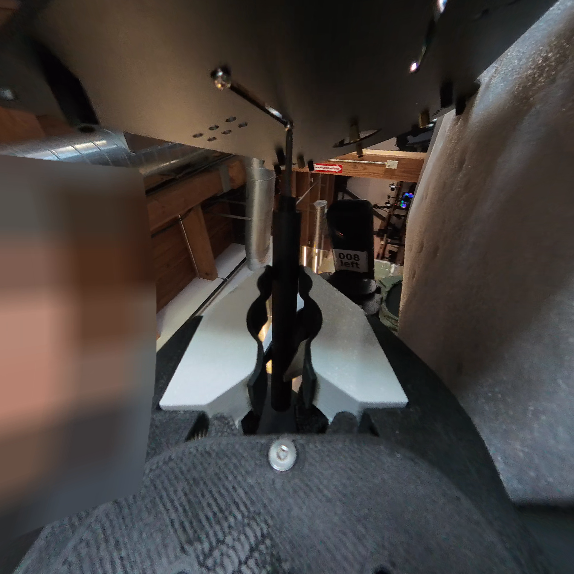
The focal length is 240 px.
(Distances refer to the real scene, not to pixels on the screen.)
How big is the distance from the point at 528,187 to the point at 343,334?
0.233ft

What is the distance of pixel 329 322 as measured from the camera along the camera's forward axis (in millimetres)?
90

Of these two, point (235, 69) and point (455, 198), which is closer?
point (235, 69)

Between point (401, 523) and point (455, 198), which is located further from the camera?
point (455, 198)

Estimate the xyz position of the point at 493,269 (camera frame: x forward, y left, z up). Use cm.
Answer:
(8.0, -6.9, 0.6)

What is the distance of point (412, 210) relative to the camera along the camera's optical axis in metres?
0.31

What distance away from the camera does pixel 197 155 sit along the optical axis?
2.26 m

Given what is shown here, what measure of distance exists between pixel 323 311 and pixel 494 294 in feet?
0.18

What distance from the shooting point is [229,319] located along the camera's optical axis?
0.09 metres

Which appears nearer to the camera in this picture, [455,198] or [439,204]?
[455,198]

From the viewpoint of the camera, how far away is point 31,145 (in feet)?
4.22

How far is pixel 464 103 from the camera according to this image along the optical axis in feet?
0.56

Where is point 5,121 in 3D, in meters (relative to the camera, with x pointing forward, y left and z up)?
(1.353, 1.579, 0.930)

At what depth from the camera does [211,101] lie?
0.245 ft

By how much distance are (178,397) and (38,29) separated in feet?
0.25

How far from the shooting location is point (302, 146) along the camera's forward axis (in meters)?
0.17

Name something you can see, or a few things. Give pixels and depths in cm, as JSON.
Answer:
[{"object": "grey foam block", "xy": [497, 248], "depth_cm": 8.2}, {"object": "black metal plate", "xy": [217, 37], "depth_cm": 5.0}, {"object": "screw", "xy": [221, 77], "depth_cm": 6.2}]

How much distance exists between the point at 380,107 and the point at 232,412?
0.519 ft
